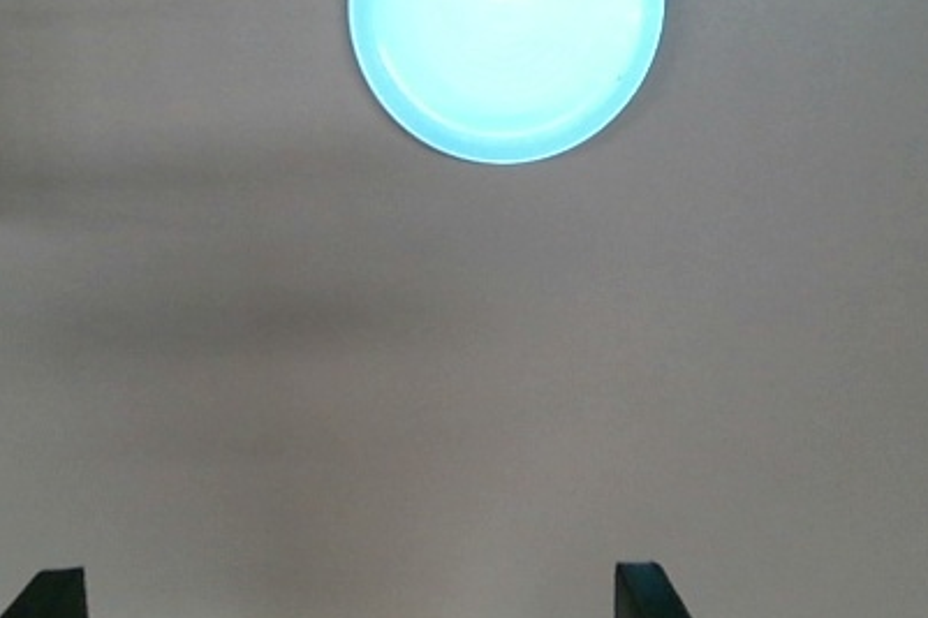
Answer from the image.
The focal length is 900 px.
- the pale blue plate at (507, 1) alignment move from the tool axis (cm): right: 7.3 / up: 16.8
- the pale blue plate observed depth (cm): 53.7
